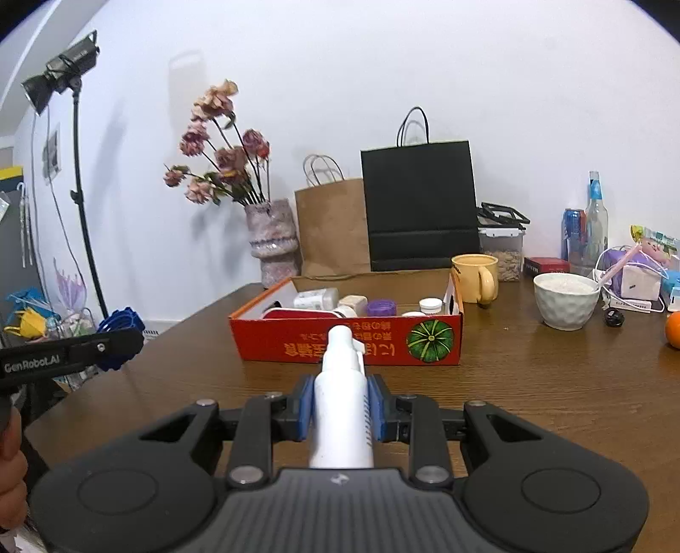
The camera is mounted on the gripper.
Estimate the distance between the camera and point (100, 186). Answer in inches. Return JSON.
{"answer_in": 44.7}
Which is farther from the spot the photo was taken from, point (528, 408) or point (112, 193)? Return JSON.
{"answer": "point (112, 193)"}
What's the distance from my viewpoint to point (539, 122)? Answer in inches. Return JSON.
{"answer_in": 22.8}
How far away does point (247, 530) sit from the point where this was shot? Answer in inches. Return JSON.
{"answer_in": 1.6}
